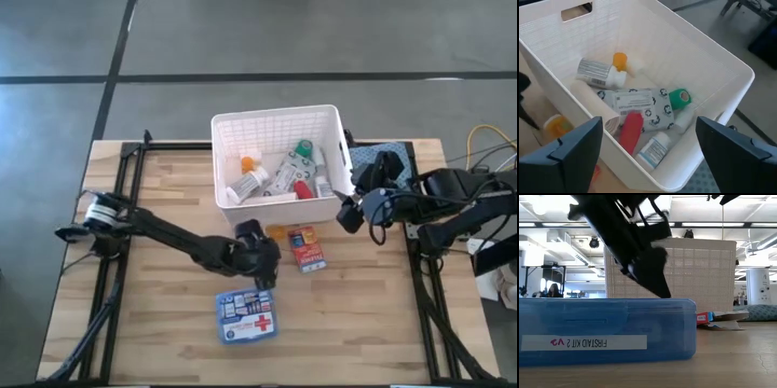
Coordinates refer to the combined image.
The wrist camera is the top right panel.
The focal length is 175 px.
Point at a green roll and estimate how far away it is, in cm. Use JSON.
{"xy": [680, 99], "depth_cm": 44.1}
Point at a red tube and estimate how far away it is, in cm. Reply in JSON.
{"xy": [630, 131], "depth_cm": 38.4}
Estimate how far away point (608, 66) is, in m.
0.438
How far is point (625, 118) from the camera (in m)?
0.407
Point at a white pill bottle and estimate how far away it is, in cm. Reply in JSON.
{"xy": [595, 72], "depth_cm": 42.3}
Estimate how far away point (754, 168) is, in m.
0.063
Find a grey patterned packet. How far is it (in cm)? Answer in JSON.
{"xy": [638, 104], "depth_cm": 43.2}
